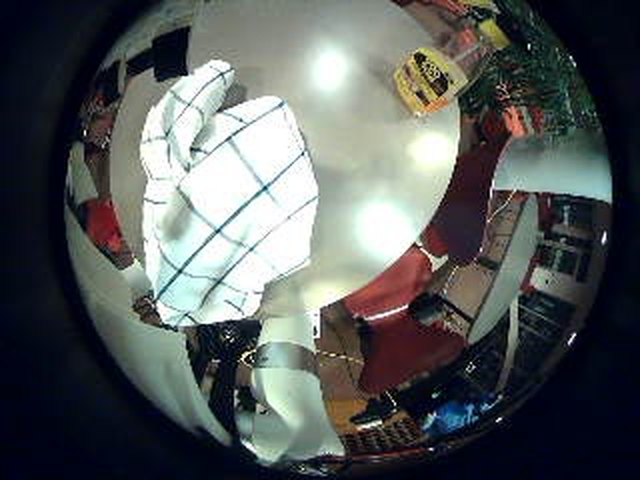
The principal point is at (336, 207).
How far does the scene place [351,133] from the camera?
204 millimetres

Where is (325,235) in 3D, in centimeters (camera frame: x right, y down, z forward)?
(-2.3, 4.6, 20.7)

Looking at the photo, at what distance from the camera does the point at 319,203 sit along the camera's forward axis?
7.97 inches

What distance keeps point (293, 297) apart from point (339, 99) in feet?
1.014

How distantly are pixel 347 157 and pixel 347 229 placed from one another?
0.101m

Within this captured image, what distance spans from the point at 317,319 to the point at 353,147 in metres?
0.367

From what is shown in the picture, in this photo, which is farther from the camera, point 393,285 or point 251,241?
point 393,285

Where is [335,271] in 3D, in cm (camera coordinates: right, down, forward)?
(-1.0, 10.3, 21.4)

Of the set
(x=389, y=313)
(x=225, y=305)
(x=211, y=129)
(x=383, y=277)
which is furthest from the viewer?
(x=389, y=313)

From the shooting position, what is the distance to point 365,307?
1.992 ft

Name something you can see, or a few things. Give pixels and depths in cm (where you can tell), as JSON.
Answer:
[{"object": "white support", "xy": [285, 391]}, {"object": "yellow bottle", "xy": [429, 79], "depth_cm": 14.9}, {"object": "white cloth", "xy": [225, 201], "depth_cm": 10.5}, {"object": "round white desk", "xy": [371, 131], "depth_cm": 20.9}, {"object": "desk edge stand red chairs", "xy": [401, 309]}]

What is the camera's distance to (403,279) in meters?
0.620

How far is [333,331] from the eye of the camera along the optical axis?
0.862 meters

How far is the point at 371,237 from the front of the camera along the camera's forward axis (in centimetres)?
22.0

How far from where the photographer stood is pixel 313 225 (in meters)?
0.203

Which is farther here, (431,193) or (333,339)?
(333,339)

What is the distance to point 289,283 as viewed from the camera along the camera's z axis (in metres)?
0.202

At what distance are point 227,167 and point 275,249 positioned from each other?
10.8cm
